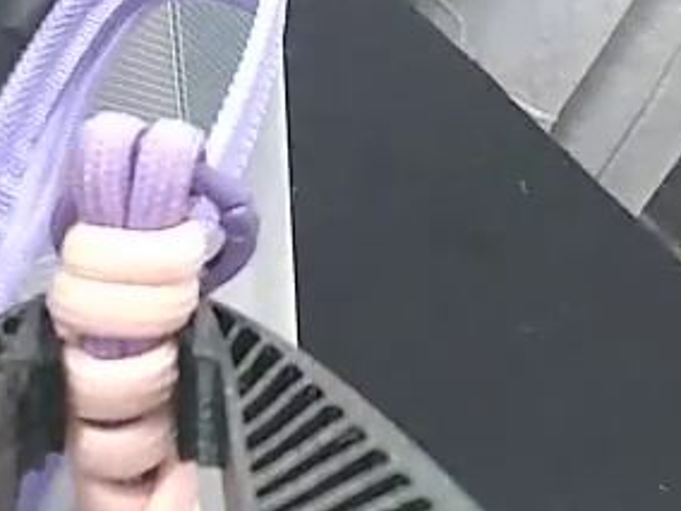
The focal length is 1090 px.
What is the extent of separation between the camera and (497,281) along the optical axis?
43.5 cm

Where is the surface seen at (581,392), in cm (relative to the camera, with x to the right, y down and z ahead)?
(8.7, 4.9, 42.6)

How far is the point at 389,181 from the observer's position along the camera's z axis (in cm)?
43.6

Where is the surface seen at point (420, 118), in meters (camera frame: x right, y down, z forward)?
(0.034, -0.058, 0.463)

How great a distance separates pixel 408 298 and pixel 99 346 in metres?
0.29

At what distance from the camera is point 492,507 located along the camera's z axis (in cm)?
38.2

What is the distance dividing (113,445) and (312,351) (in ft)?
0.83

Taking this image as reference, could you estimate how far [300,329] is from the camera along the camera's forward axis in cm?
38.2

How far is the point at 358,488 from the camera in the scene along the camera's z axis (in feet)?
0.33

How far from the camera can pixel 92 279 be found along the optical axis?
0.12 metres

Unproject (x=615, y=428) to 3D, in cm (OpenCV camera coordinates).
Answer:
(9.8, 6.2, 42.5)

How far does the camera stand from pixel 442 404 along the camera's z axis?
394 mm

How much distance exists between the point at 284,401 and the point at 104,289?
0.03 metres

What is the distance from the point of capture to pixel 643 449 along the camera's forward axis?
0.42m

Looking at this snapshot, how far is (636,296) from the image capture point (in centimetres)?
46.7
